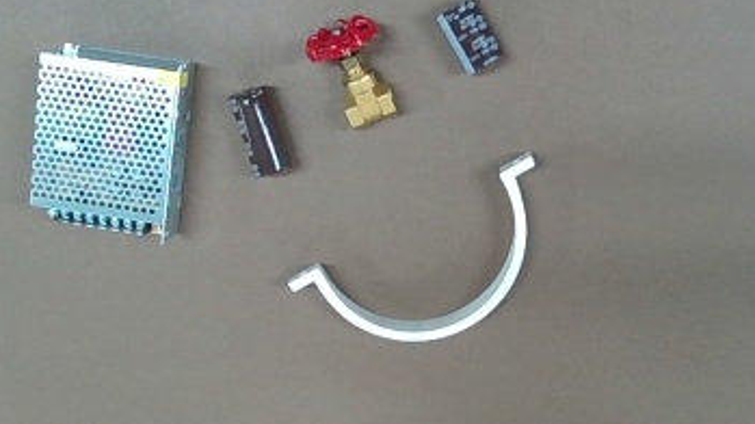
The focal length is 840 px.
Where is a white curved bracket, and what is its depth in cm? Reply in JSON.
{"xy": [461, 319], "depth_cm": 61.4}
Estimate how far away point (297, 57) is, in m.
0.607
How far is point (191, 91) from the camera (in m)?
0.606
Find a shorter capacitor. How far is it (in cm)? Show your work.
Location: (254, 107)
Edge pixels: (249, 90), (277, 174)
Size in the image = √((277 - 249)² + (174 - 90)²) = 89 px
Actual size ≈ 6.2 cm
Depth = focal length × actual size / size in the image = 840 × 6.2 / 89 = 58.5 cm
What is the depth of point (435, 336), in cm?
61.5
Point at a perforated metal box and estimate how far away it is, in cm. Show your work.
Location: (109, 107)
Edge pixels: (36, 134), (184, 149)
Size in the image = √((184 - 36)² + (149 - 134)²) = 149 px
Actual size ≈ 10.4 cm
Depth = focal length × actual size / size in the image = 840 × 10.4 / 149 = 58.6 cm
